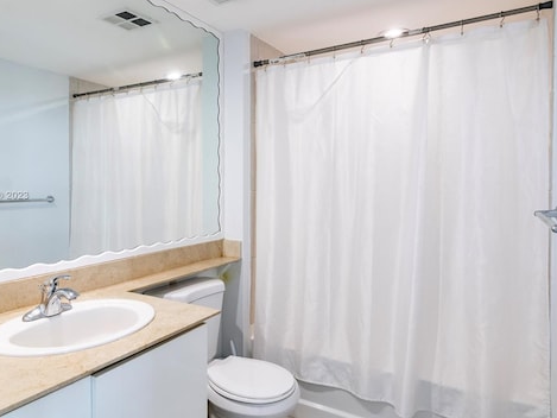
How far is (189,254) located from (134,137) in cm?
73

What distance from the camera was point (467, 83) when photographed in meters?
1.78

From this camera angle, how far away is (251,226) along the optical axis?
2354 millimetres

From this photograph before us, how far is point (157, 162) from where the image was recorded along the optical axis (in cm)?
209

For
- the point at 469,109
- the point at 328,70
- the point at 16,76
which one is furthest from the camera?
the point at 328,70

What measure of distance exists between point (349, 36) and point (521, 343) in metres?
1.88

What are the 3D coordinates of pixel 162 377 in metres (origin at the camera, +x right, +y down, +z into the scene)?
(-0.36, 0.52, 1.15)

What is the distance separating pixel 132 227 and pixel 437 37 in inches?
70.8

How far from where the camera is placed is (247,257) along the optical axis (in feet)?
7.61

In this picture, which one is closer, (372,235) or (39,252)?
(39,252)

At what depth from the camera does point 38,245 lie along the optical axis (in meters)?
1.46

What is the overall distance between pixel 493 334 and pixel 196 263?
1.51 metres

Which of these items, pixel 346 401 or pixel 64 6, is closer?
pixel 64 6

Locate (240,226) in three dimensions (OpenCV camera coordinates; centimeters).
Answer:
(-24, 11, 229)

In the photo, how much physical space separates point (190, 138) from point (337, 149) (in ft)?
2.88

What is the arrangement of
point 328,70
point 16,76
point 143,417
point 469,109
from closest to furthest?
1. point 143,417
2. point 16,76
3. point 469,109
4. point 328,70

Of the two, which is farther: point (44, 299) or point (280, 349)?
point (280, 349)

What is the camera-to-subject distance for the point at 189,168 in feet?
7.26

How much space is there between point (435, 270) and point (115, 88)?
1.86 meters

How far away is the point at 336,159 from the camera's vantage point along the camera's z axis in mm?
2101

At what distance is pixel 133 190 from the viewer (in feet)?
6.45

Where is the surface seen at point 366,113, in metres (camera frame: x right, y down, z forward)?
(0.47, -0.51, 2.00)

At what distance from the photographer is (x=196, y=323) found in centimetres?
127
